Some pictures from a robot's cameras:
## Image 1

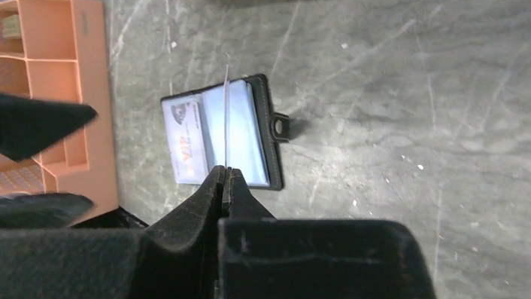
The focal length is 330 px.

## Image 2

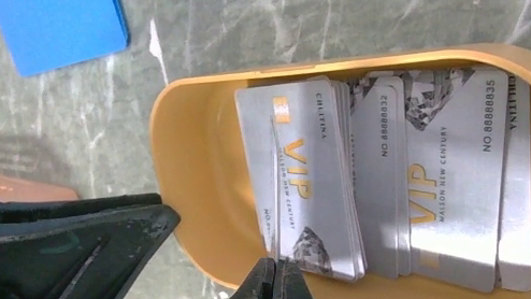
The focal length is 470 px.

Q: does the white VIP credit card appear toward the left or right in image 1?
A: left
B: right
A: A
